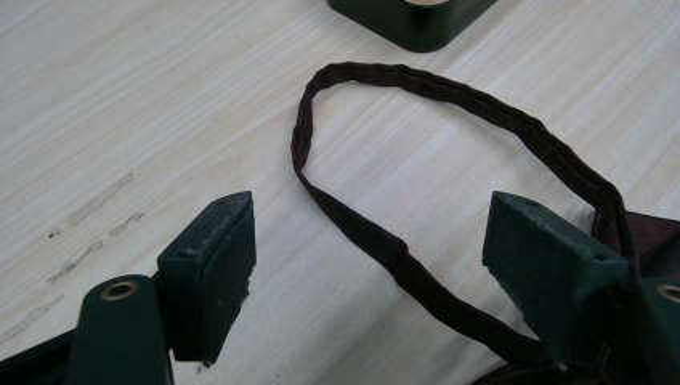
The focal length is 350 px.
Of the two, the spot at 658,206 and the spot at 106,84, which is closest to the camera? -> the spot at 658,206
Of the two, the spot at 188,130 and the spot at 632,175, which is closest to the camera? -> the spot at 632,175
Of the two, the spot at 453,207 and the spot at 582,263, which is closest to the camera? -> the spot at 582,263
